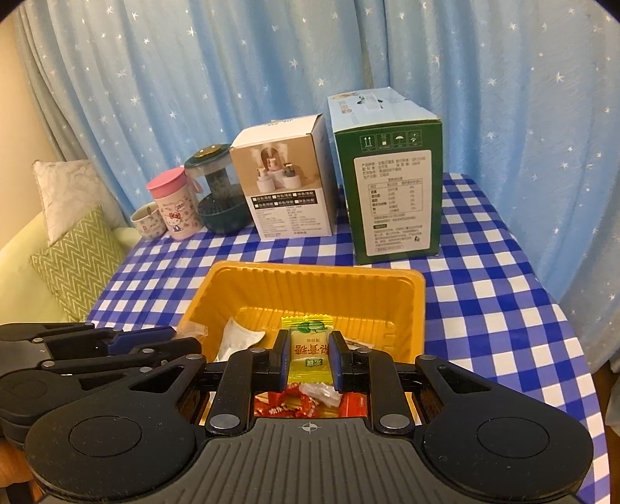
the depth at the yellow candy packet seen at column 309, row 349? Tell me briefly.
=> Approximately 13.6 centimeters.
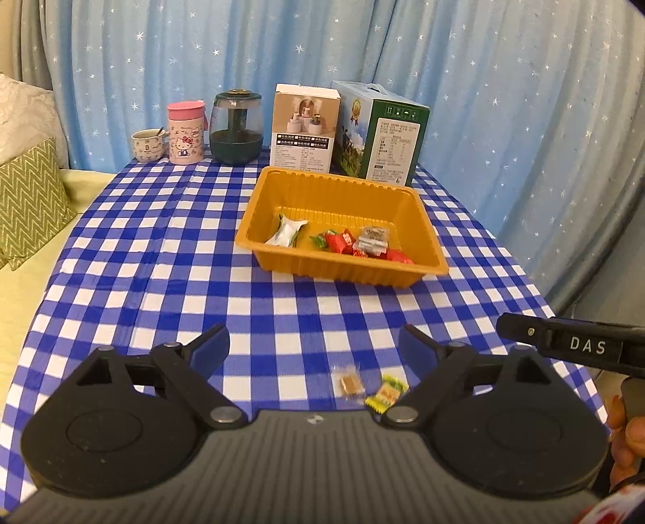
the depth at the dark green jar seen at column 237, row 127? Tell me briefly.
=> Approximately 60.6 centimeters.
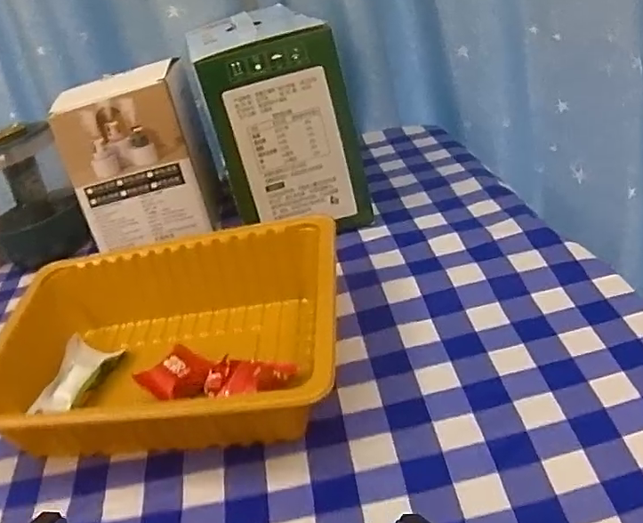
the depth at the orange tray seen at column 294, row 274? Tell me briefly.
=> Approximately 55.6 centimeters.
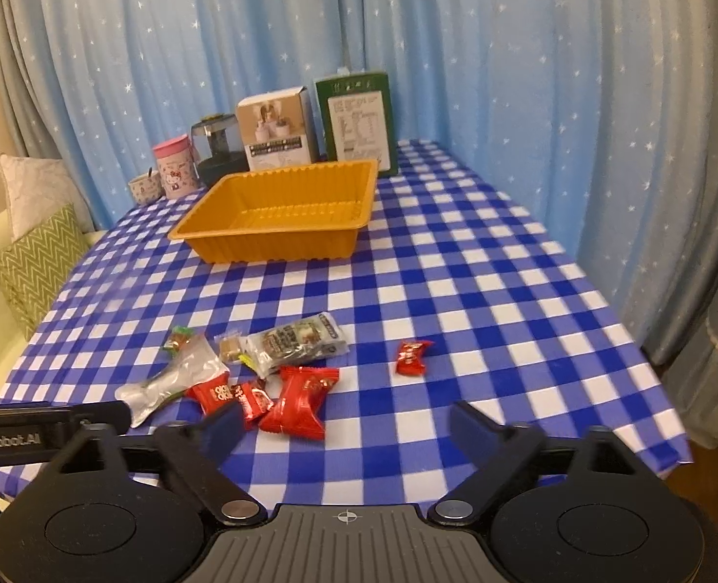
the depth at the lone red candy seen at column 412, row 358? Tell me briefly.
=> Approximately 29.9 centimeters.
